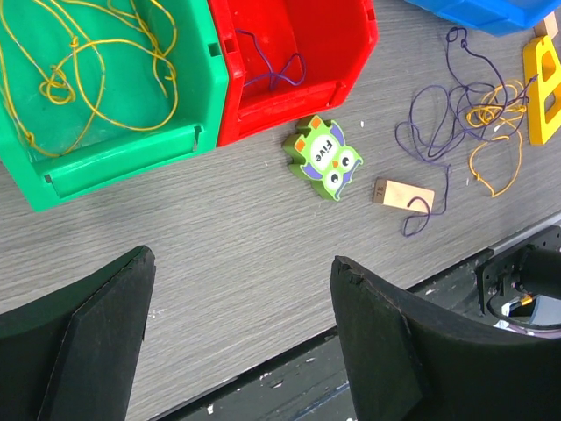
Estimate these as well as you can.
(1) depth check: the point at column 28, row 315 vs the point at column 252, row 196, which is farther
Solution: The point at column 252, row 196
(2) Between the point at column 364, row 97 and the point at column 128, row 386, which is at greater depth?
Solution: The point at column 364, row 97
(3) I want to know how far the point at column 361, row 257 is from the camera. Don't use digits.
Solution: Thirty-nine centimetres
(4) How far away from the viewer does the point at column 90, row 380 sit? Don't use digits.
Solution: Nine centimetres
